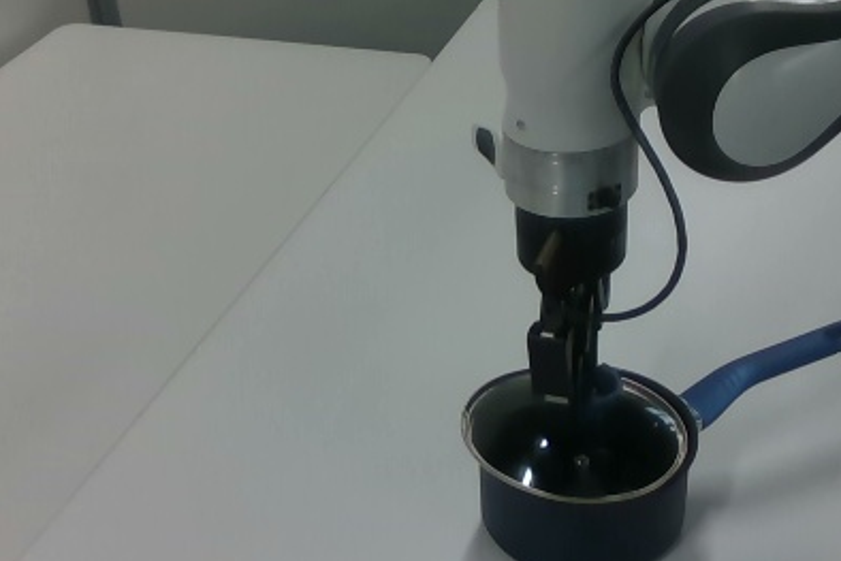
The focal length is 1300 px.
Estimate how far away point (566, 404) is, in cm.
91.3
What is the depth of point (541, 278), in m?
0.86
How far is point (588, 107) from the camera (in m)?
0.78
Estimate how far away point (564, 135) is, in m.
0.79
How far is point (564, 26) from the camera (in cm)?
74.3
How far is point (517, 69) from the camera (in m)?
0.77
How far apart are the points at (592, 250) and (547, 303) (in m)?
0.05
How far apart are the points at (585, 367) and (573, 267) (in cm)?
14.9
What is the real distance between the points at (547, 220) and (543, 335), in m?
0.07
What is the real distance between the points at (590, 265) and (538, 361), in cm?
7.2
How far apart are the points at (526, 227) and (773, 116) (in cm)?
20.3
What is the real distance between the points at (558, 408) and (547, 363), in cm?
5.8
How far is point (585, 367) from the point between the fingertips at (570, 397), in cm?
3.2
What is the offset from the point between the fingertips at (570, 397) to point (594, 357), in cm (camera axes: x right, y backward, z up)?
1.9, -1.0, 3.0
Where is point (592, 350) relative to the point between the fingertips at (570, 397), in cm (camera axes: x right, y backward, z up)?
1.7, -0.8, 3.5
